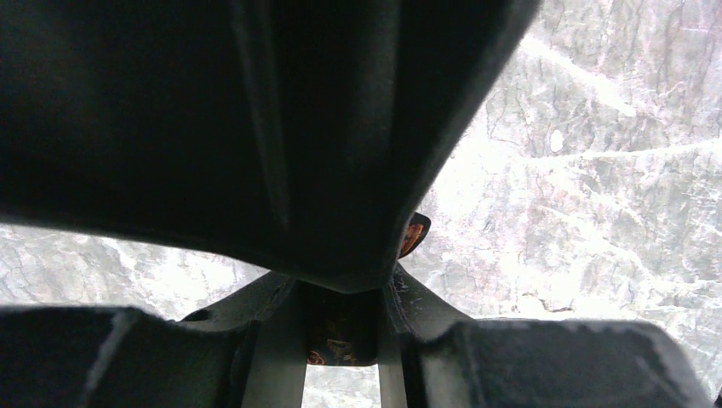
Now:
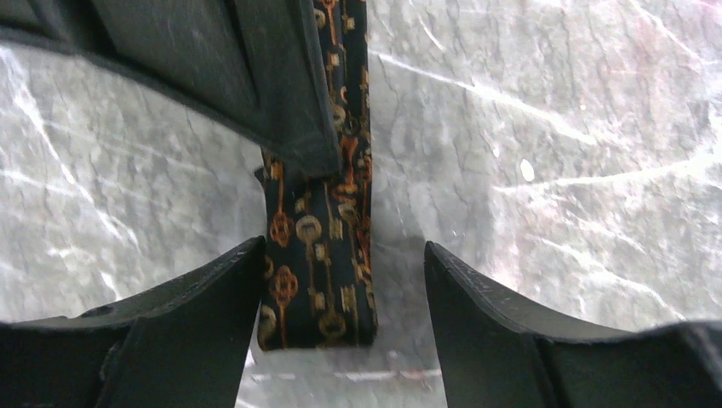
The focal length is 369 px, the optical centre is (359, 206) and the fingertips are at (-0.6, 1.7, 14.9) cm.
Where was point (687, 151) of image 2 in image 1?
[720, 128]
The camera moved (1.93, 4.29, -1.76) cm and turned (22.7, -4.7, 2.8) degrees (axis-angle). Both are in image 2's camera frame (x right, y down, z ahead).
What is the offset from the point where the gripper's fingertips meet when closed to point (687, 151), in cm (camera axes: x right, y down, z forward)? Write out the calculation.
In image 1: (720, 128)
Lens distortion: small
With the camera's turn undone = (720, 128) rotated by (-22.7, 4.7, -2.8) degrees = (777, 256)
Parallax in y = 256 - 151 = 105 px
Pixels from centre = 256 - 206 = 50 px
Depth = (focal length × move down - pixels from centre × move ahead) / parallax = (369 × 4.29 - 50 × (-1.76)) / 105 = (1583.01 - (-88)) / 105 = 1671.01 / 105 = 15.9 cm
Right of the camera ≈ 14.3 cm
Down from the camera ≈ -2.4 cm
From the fingertips = (right, down, depth) - fingertips = (14.3, -2.4, 15.9) - (-0.6, 1.7, 14.9) = (14.9, -4.1, 1.0) cm
Would the fingertips close on that exact spot? no
